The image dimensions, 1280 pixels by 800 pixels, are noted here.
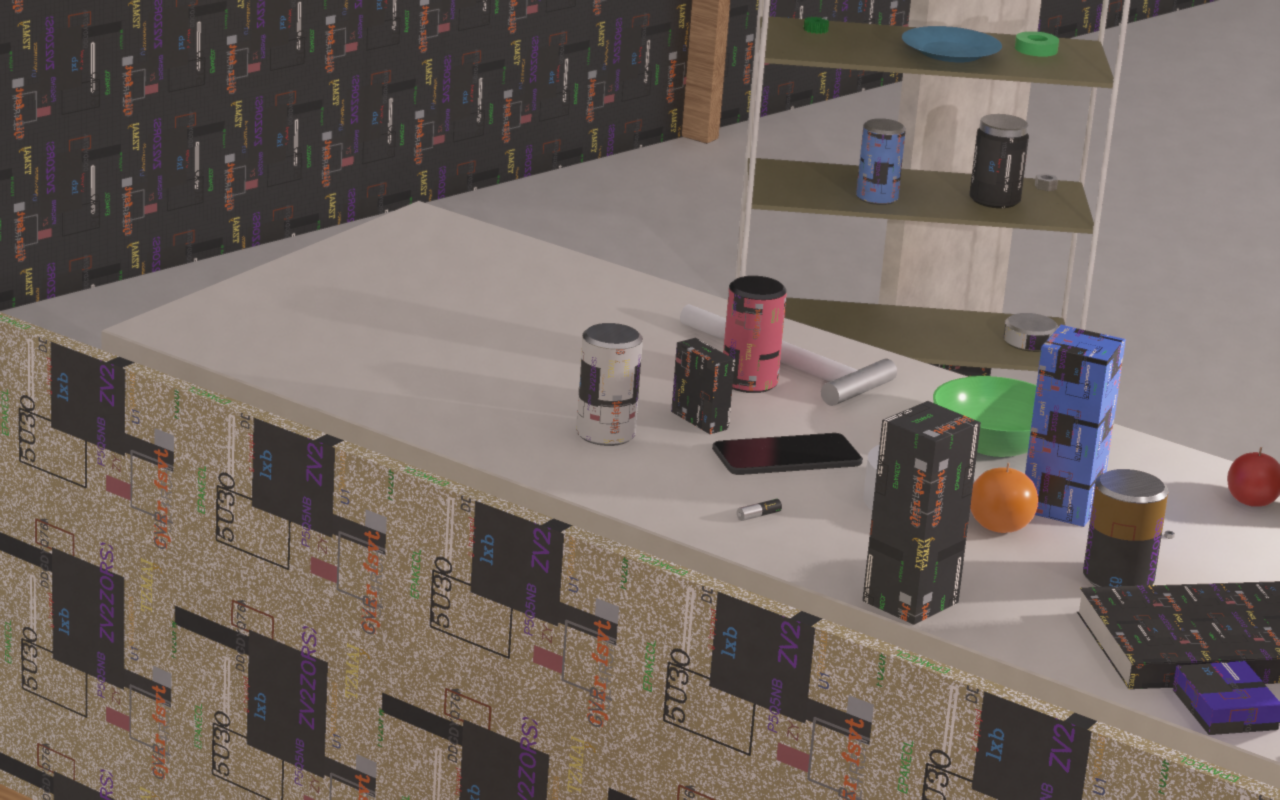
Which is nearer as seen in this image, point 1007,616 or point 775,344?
point 1007,616

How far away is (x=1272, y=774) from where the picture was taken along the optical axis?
2966 mm

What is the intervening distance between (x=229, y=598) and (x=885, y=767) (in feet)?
2.61

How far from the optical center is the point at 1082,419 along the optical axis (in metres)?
3.35

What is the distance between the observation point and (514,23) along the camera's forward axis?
6.19 m

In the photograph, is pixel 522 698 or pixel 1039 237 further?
pixel 1039 237

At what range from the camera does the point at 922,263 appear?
17.285 ft

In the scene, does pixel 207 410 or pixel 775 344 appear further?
pixel 775 344

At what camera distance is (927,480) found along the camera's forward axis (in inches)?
121.90

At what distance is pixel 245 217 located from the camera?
19.280ft

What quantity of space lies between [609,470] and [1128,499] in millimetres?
573

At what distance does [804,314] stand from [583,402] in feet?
5.60

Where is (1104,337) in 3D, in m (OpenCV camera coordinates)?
(0.491, -0.066, 3.368)

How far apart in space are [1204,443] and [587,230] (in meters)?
1.33

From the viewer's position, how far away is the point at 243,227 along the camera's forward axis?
5882mm

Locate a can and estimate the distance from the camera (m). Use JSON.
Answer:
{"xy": [1125, 529], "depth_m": 3.219}

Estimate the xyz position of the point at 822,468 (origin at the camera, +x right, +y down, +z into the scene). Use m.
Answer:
(0.199, 0.075, 3.475)

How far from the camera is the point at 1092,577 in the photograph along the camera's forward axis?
3259 millimetres
